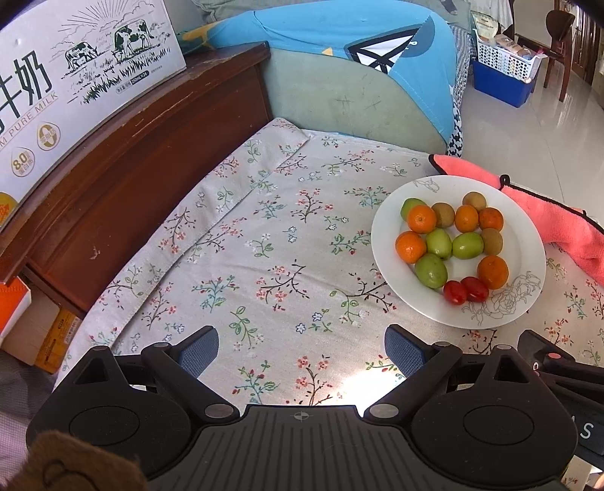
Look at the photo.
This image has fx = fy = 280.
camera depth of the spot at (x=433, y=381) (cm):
7.1
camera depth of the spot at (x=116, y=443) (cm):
4.1
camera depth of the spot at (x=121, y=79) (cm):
24.3
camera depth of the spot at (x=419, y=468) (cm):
4.0
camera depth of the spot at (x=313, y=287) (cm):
27.8
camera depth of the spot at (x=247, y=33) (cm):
35.8
